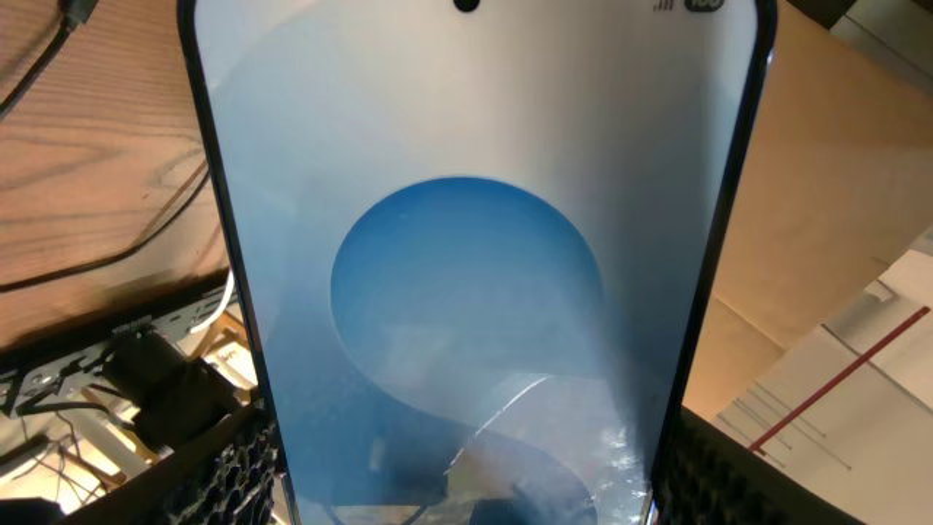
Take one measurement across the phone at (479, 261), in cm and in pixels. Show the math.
True span ~ 7.9 cm
Edges: (232, 261), (715, 261)
Span in the image = 715 - 232 = 483 px
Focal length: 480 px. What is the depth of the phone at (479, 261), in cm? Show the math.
Distance from the camera = focal length * true span / span in the image = 480 * 7.9 / 483 = 7.9 cm
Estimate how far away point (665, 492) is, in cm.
8.9
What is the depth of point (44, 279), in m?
0.381
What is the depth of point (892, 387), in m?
2.412
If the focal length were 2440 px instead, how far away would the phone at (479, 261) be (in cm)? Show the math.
Distance from the camera = focal length * true span / span in the image = 2440 * 7.9 / 483 = 39.9 cm
